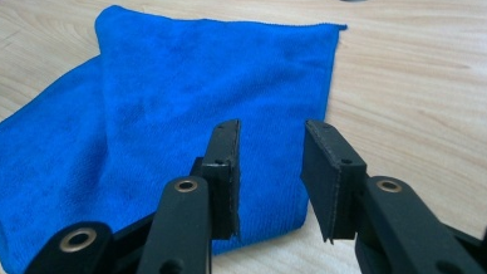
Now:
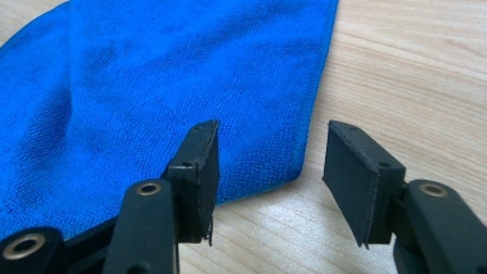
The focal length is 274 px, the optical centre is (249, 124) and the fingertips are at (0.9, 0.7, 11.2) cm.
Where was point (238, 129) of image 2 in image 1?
[251, 183]
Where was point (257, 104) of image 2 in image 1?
[267, 162]
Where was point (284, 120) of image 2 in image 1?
[290, 178]
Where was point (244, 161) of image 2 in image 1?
[258, 213]
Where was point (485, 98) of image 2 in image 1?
[449, 162]
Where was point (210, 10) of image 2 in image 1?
[224, 74]
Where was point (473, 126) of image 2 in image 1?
[441, 186]
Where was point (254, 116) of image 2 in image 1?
[264, 172]
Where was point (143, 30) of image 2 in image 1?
[166, 88]
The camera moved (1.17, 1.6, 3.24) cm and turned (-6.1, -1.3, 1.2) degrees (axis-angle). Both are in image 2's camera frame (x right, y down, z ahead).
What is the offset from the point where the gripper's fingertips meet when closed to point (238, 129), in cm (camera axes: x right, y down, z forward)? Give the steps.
Same point in image 1: (251, 183)
Lens distortion: small
With the camera's turn undone = (251, 183) rotated by (6.1, 1.3, -1.2) degrees = (258, 153)
Shift in y = 153 − 129 = 24 px
Pixels from centre = 153 − 124 = 29 px
Depth = (focal length × move down − pixels from centre × move ahead) ÷ shift = (274 × 1.6 − 29 × 3.24) ÷ 24 = (438.4 − 93.96) ÷ 24 = 344.44 ÷ 24 = 14.4 cm
Right of the camera = (x − centre x) × depth ÷ focal length = (238 − 249) × 14.4 ÷ 274 = -0.6 cm
Down from the camera = (y − centre y) × depth ÷ focal length = (129 − 124) × 14.4 ÷ 274 = 0.3 cm
From the fingertips = (right, down, depth) − fingertips = (-0.6, 0.3, 14.4) − (0.9, 0.7, 11.2) = (-1.5, -0.4, 3.2) cm
Between the fingers? no
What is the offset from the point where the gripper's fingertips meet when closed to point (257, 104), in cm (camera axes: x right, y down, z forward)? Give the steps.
Same point in image 1: (267, 162)
Lens distortion: small
With the camera's turn undone = (267, 162) rotated by (6.1, 1.3, -1.2) degrees = (274, 132)
Shift in y = 132 − 104 = 28 px
Pixels from centre = 132 − 124 = 8 px
Depth = (focal length × move down − pixels from centre × move ahead) ÷ shift = (274 × 1.6 − 8 × 3.24) ÷ 28 = (438.4 − 25.92) ÷ 28 = 412.48 ÷ 28 = 14.7 cm
Right of the camera = (x − centre x) × depth ÷ focal length = (257 − 249) × 14.7 ÷ 274 = 0.4 cm
Down from the camera = (y − centre y) × depth ÷ focal length = (104 − 124) × 14.7 ÷ 274 = -1.1 cm
From the fingertips = (right, down, depth) − fingertips = (0.4, -1.1, 14.7) − (0.9, 0.7, 11.2) = (-0.5, -1.8, 3.5) cm
Between the fingers? no
